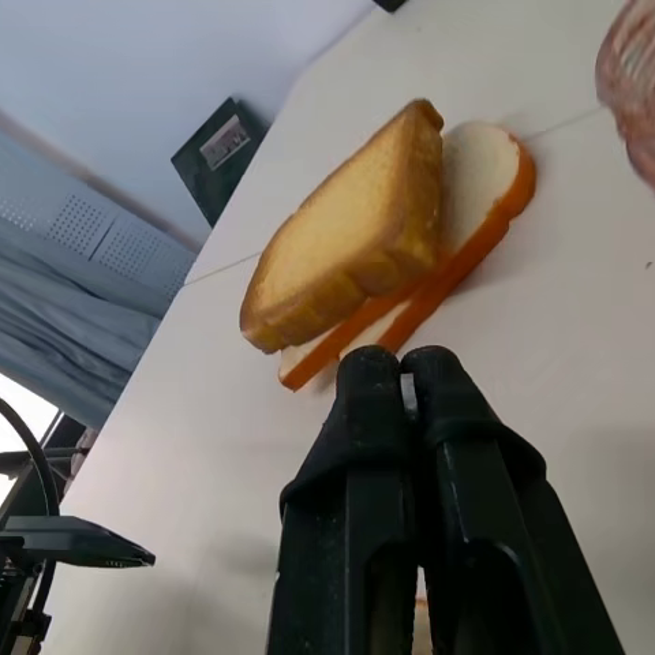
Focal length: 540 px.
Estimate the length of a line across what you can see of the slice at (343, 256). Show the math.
Actual size ≈ 13.0 cm
Edges: (250, 342), (440, 168)
Size in the image = √((440 − 250)² + (342 − 168)²) = 258 px
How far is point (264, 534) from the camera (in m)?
0.26
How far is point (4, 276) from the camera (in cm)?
125.3
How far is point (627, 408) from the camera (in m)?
0.15
